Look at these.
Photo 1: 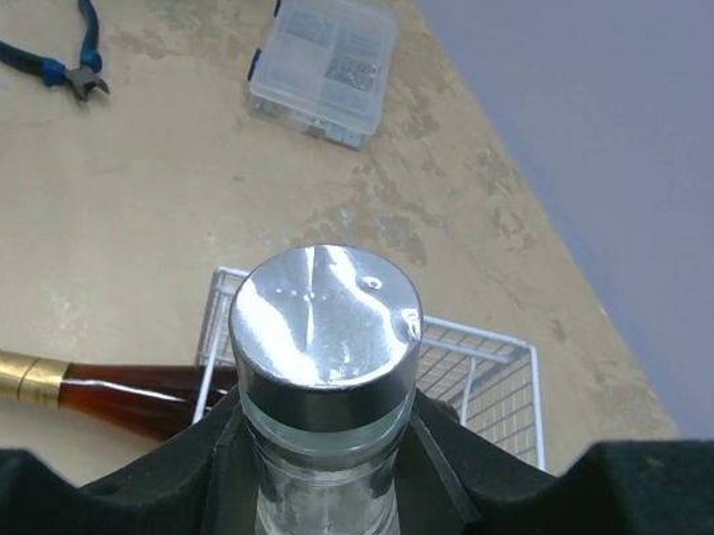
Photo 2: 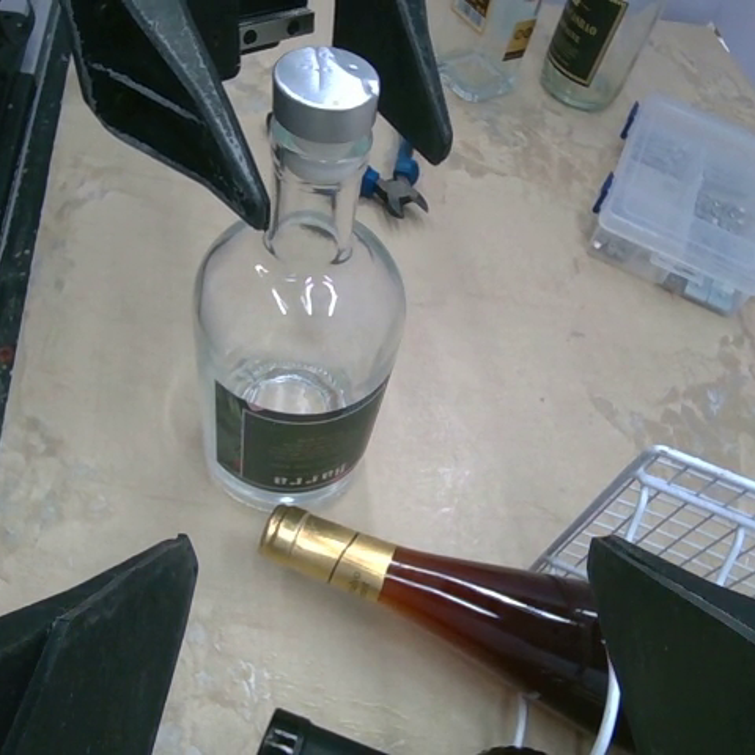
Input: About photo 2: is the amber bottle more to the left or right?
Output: right
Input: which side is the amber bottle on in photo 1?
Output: left
